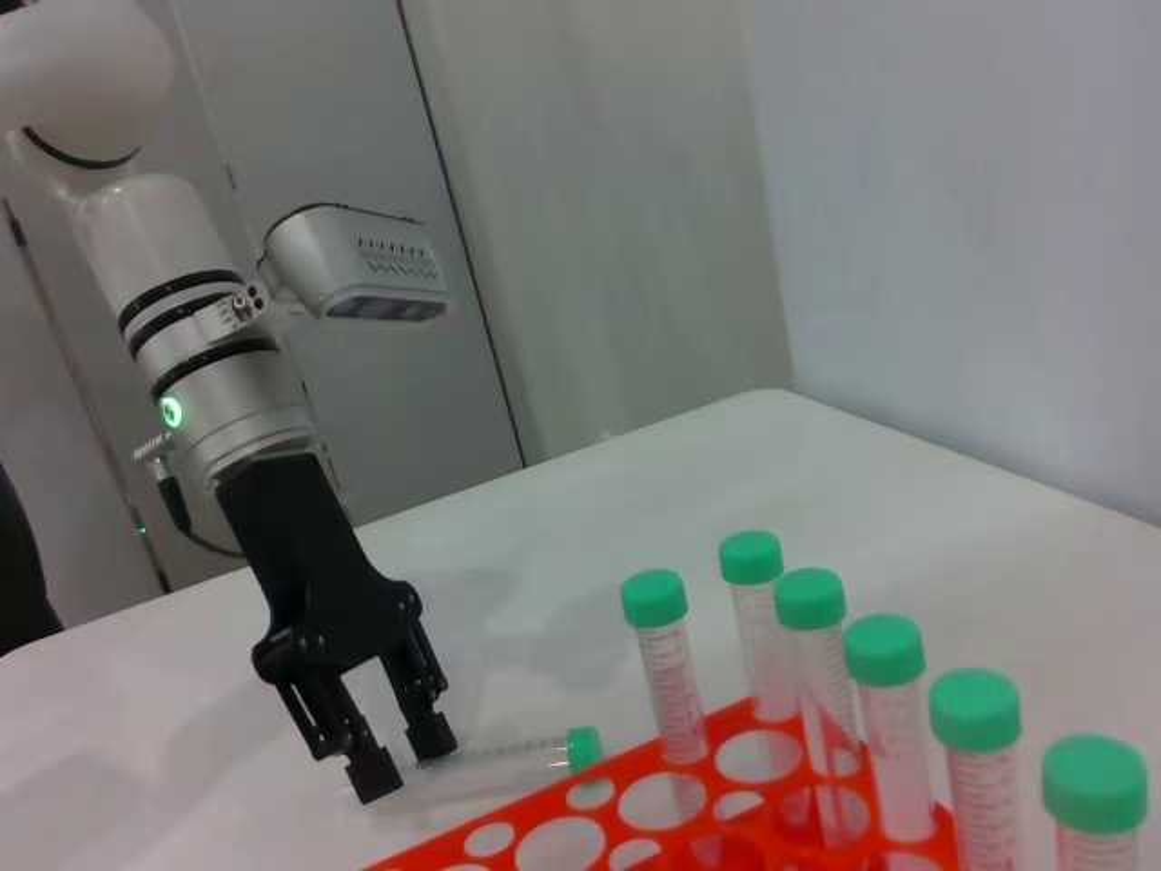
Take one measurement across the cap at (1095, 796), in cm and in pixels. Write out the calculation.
True size ≈ 2.2 cm
Opposite edges: (1095, 735), (1095, 835)
Size in the image = 835 - 735 = 100 px
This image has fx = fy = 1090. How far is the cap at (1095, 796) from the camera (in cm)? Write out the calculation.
Depth = focal length · true size / size in the image = 1090 · 2.2 / 100 = 24.0 cm
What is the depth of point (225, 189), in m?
1.954
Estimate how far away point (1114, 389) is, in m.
0.576
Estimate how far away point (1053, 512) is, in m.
0.608
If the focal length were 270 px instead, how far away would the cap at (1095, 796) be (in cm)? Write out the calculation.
Depth = focal length · true size / size in the image = 270 · 2.2 / 100 = 5.9 cm
